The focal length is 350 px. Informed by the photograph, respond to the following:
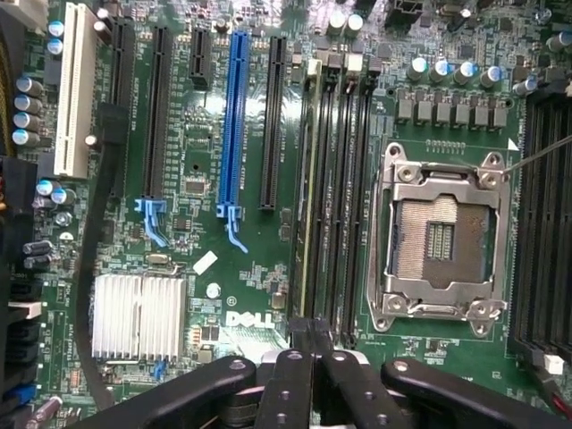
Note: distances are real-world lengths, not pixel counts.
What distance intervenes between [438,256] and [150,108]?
6.81 inches

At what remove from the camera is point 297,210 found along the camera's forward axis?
19.1 centimetres

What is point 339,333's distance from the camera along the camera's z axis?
0.621 feet

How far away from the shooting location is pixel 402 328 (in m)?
0.195

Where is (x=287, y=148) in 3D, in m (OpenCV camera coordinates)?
(0.001, -0.038, 0.191)

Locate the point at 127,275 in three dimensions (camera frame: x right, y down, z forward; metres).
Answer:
(-0.084, 0.030, 0.186)

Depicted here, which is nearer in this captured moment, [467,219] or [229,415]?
[229,415]

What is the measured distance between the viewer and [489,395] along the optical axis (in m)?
0.085

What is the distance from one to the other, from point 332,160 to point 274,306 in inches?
3.35

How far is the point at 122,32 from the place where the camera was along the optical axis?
0.589 feet

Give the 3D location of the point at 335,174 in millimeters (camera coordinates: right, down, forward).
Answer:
(27, -24, 191)

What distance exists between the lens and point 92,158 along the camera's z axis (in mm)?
188

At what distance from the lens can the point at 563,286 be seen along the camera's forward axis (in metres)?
0.194

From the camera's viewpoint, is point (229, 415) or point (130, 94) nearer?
point (229, 415)

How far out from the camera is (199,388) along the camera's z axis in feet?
0.289

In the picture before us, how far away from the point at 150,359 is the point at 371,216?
14.3cm

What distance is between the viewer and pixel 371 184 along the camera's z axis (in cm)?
19.2

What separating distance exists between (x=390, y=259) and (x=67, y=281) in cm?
17.6

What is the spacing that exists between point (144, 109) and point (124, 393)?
0.509 feet

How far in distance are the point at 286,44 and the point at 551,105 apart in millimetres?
149
